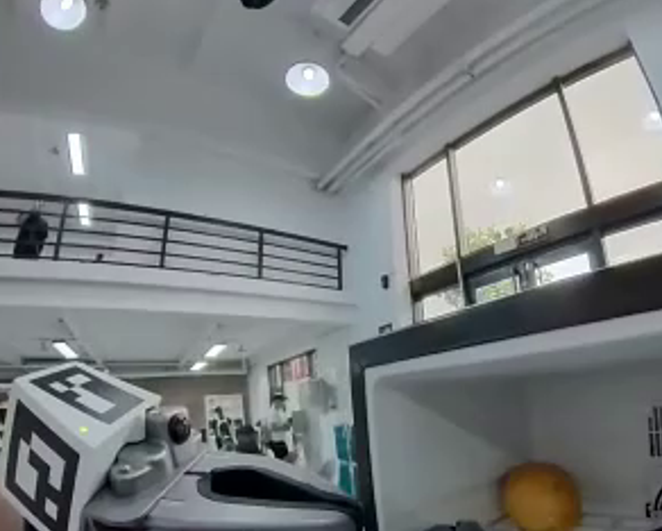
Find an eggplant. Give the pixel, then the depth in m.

not in this picture

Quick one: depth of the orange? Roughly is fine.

0.2 meters

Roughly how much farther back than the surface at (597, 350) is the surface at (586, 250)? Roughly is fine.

2.5 meters

